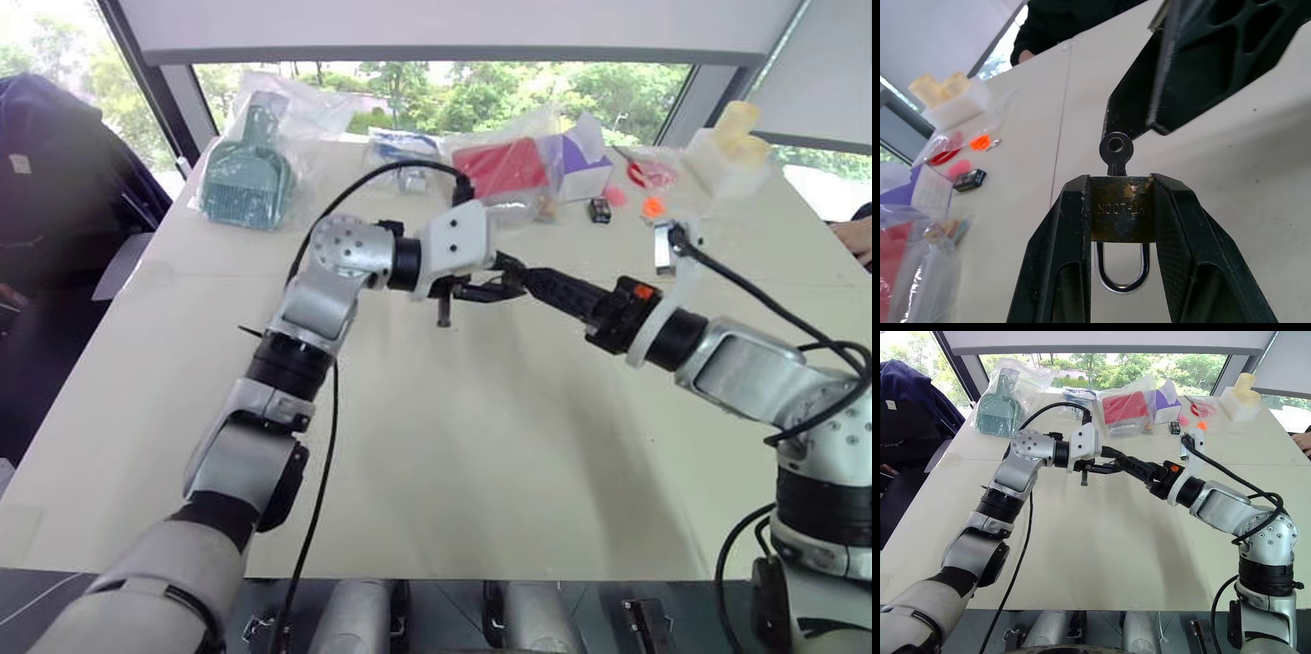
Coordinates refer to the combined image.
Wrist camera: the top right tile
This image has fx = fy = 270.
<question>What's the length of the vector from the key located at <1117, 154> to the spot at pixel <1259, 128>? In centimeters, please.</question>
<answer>approx 20.1 centimeters</answer>
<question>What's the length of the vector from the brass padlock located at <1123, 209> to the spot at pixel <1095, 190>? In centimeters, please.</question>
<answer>approx 1.2 centimeters</answer>
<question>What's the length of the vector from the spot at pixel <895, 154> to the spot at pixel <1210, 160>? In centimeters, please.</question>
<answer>approx 96.2 centimeters</answer>
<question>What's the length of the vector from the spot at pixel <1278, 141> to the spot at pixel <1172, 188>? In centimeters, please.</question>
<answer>approx 20.3 centimeters</answer>
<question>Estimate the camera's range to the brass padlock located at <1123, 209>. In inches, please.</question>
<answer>3.6 inches, roughly.</answer>
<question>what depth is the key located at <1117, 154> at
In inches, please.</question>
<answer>That's 4.2 inches.</answer>
